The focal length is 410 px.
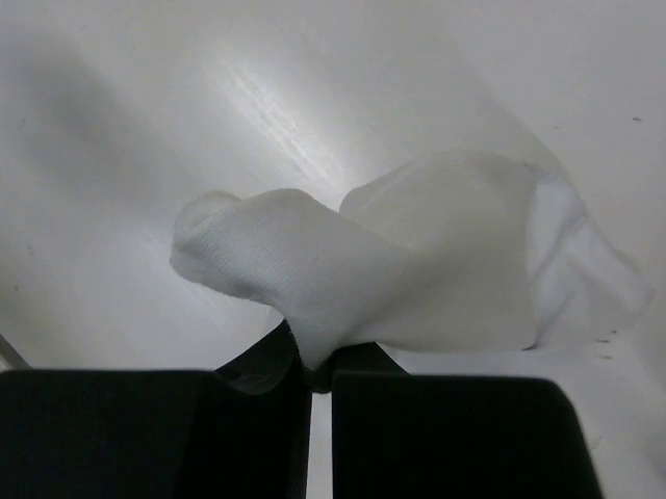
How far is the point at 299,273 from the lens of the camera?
0.103m

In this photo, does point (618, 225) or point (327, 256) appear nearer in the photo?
point (327, 256)

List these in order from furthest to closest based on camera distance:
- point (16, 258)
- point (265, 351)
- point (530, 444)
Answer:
1. point (16, 258)
2. point (265, 351)
3. point (530, 444)

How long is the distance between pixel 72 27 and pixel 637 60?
48.1 cm

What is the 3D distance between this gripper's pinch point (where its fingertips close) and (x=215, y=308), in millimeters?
243

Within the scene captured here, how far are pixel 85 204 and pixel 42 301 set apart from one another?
4.08 inches

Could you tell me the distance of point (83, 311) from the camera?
1.239 feet

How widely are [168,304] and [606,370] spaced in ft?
1.256

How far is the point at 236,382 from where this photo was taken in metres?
0.069

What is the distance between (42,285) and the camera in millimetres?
380

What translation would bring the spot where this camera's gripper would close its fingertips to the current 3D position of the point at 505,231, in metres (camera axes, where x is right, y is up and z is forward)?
(0.128, 0.031, 0.157)

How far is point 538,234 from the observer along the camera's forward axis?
31.6 centimetres

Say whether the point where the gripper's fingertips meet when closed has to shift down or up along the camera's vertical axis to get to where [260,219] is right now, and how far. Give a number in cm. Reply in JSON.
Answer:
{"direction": "up", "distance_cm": 2.6}

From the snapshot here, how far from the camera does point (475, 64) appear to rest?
331mm

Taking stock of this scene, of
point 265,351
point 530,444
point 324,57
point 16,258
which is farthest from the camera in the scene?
point 16,258

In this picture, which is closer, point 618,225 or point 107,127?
point 618,225

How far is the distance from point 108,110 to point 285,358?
0.372m

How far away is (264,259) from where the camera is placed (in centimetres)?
10.2

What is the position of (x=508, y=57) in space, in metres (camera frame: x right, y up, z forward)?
(0.135, 0.153, 0.328)

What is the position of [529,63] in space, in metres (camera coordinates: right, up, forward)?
(0.151, 0.148, 0.327)

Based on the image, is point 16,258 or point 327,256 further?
point 16,258

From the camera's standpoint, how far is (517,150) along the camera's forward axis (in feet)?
1.089

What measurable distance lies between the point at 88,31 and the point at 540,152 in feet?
1.337

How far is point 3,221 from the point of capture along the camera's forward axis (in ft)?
1.249

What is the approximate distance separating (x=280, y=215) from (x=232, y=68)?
0.974 feet

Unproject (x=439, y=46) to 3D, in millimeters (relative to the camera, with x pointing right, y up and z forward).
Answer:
(80, 165, 333)

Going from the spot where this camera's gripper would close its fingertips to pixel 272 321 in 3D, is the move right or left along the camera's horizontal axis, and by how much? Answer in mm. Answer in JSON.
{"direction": "left", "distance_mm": 56}
